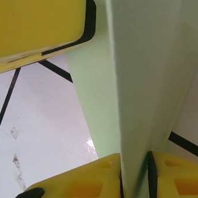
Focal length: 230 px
(1) To have my jaws aim straight at the folded paper at (145, 54), which way in my camera view: up or down?
Solution: Head up to aim at the folded paper at (145, 54).
(2) if the hand moves 0.02 meters straight ahead, does it still fall short of the folded paper at (145, 54)
Solution: Yes
(3) By how much, and which way, is the folded paper at (145, 54) off to the side of the gripper?
Solution: 0.004 meters right, approximately.
